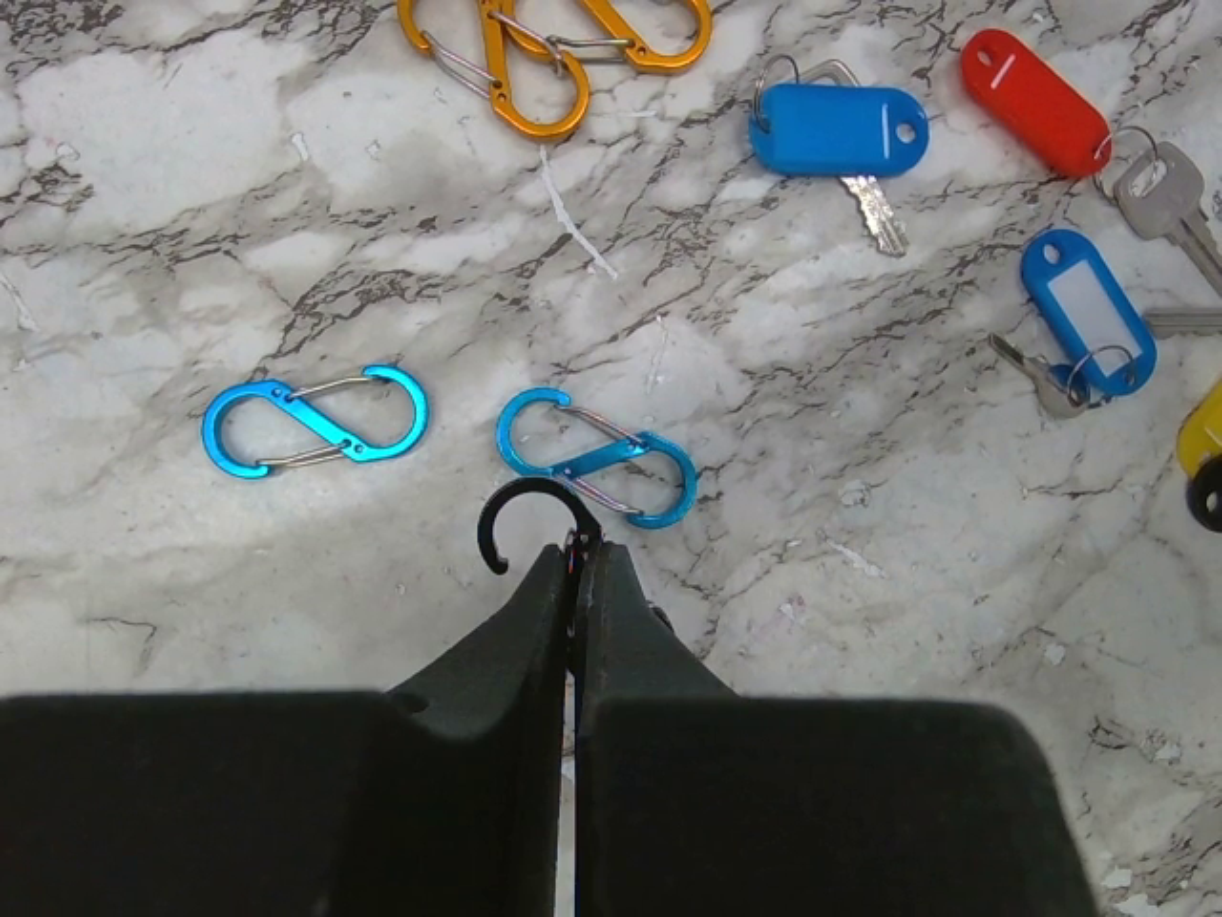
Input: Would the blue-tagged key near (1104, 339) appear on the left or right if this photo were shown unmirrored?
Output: right
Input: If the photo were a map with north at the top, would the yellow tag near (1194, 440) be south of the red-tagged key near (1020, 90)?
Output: yes
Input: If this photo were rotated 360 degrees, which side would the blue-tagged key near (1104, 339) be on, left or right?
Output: right
